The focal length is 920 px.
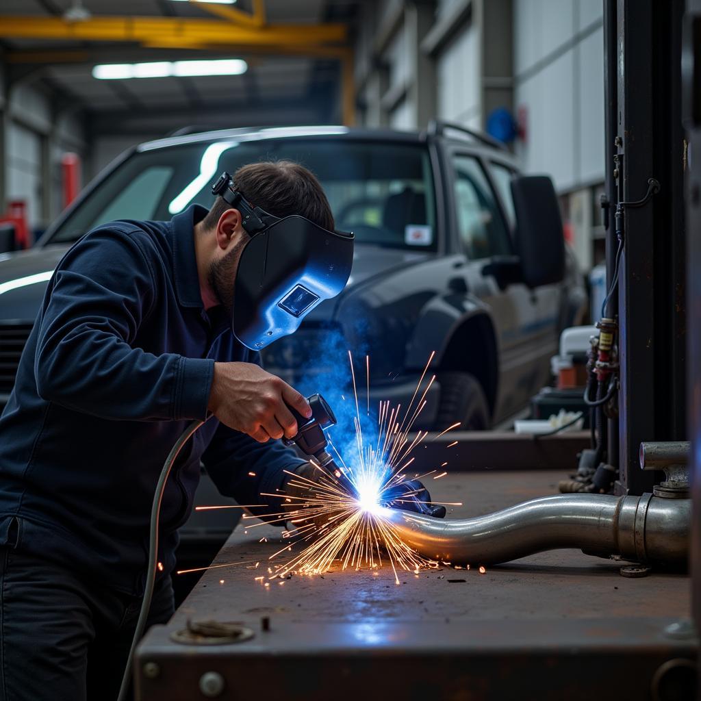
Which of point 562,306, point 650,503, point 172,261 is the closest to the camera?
point 650,503

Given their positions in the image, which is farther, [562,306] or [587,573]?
[562,306]

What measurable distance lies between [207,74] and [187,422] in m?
19.4

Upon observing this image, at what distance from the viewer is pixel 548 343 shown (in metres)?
5.32

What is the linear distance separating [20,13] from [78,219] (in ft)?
47.5

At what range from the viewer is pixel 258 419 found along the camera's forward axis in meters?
1.74

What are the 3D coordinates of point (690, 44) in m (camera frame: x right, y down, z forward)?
(0.39, -0.35, 1.07)

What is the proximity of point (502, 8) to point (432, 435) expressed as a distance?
8559mm

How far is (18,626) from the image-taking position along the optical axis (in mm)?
1812

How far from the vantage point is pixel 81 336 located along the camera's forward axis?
66.8 inches

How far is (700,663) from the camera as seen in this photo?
44.5 inches

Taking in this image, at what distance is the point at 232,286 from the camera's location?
203 cm

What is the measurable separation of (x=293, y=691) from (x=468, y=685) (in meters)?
0.22

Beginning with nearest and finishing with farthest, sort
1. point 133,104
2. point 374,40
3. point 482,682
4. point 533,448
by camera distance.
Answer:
point 482,682
point 533,448
point 374,40
point 133,104

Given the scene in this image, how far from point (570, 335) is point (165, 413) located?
298 centimetres

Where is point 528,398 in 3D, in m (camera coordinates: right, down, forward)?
(0.97, 0.26, 5.06)

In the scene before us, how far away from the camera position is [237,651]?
1182 mm

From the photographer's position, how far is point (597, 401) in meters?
2.36

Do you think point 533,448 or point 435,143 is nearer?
point 533,448

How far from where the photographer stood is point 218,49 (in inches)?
666

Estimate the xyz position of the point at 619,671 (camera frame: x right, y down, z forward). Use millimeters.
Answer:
(340, 405, 1165)

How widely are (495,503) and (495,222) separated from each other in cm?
280

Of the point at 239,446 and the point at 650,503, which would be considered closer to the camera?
the point at 650,503
